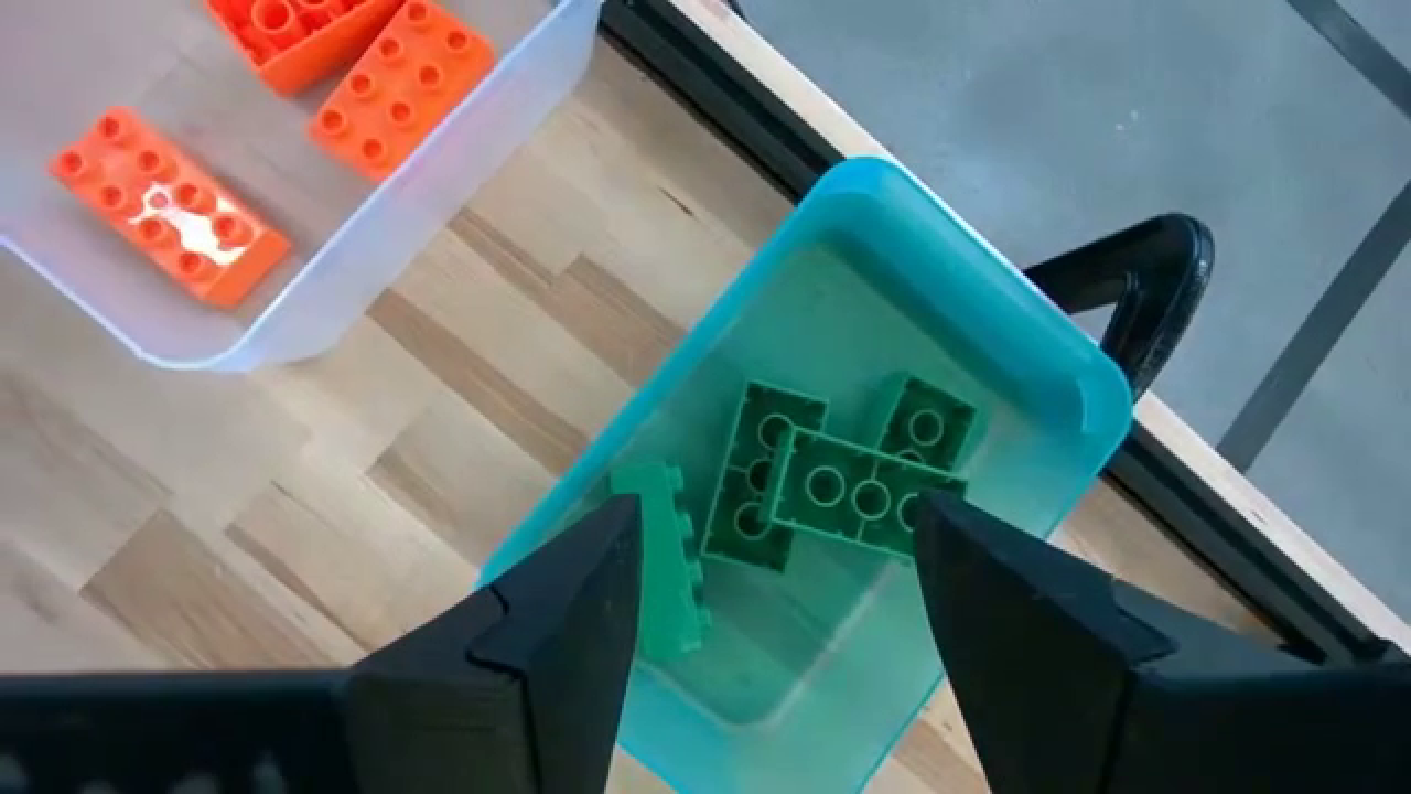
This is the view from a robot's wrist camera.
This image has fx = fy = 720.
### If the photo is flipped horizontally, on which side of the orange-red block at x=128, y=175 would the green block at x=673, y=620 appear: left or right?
Left.

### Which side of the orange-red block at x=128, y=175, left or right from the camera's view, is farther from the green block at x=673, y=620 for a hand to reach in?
Left.

